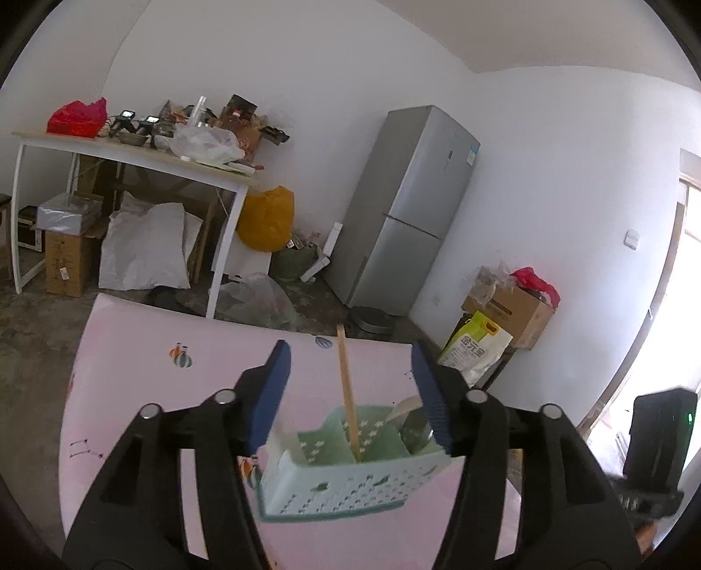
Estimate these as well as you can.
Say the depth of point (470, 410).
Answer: Estimated at 7.2 cm.
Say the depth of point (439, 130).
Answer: Estimated at 163.2 cm.
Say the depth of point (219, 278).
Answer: Estimated at 86.4 cm.
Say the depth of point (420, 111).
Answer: Estimated at 164.3 cm.
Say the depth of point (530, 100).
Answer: Estimated at 150.7 cm.
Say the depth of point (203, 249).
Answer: Estimated at 140.5 cm.
